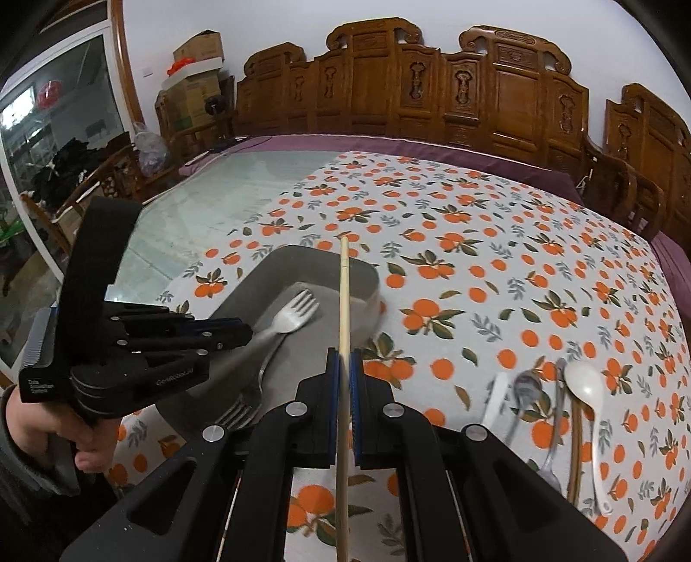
What's the range from the camera to the surface at (366, 473)? Report lengths in mm. Roughly is fine. I'd say 165 millimeters.
Please report the distance between the lens and the surface at (446, 292). Report lengths in mm. Roughly is fine. Depth: 277 millimeters.
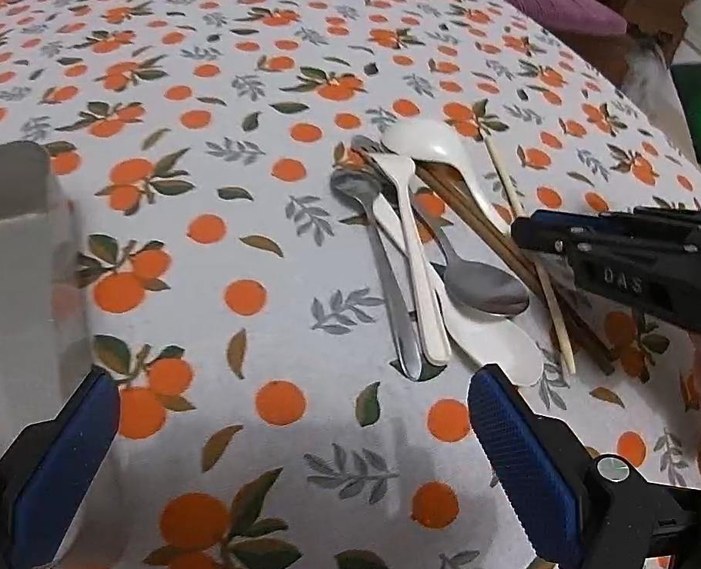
What's the range from the camera to the surface at (390, 514)? Report lengths in mm. Roughly is fine. I'd say 181 millimeters.
Please report the distance between the lens and the surface at (648, 321). Report lengths in mm. Roughly is fine. Depth: 261 millimeters.
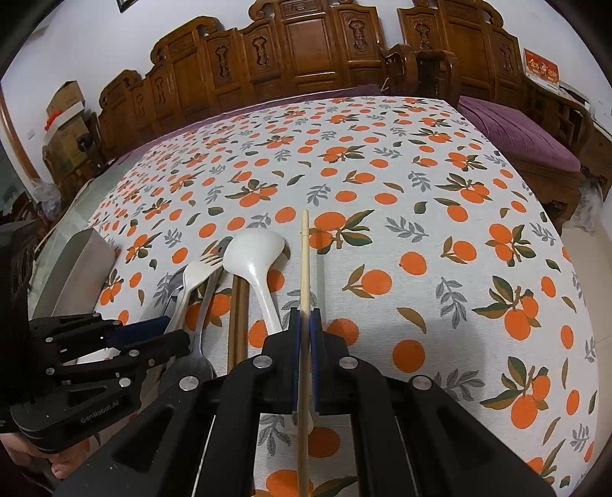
What's the range from the camera to the surface at (373, 159)? Report lengths in mm. Roughly is fine. I'd say 259 millimeters.
Please report the distance between the lens and the surface at (168, 231). Report lengths in mm. Roughly is fine. Depth: 257 millimeters.
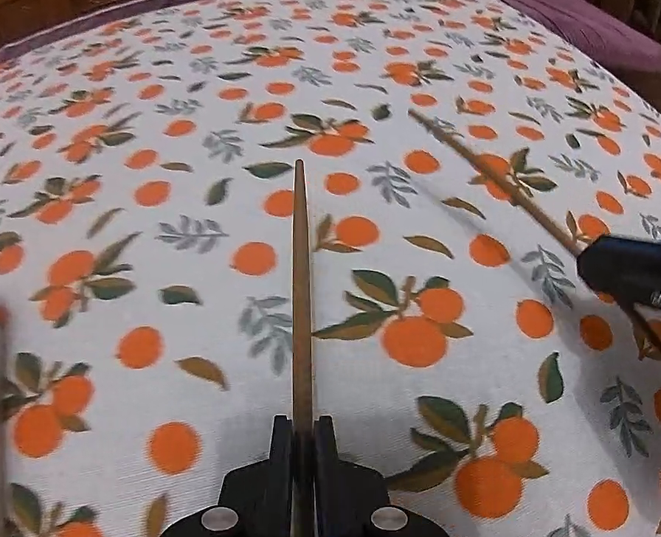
What's the range from the camera to the surface at (148, 184)? Report lengths in mm. Roughly is fine. I'd say 251 millimeters.
Please report the distance between the lens and the surface at (229, 184). Report lengths in mm. Roughly is fine. Depth: 248 millimeters.
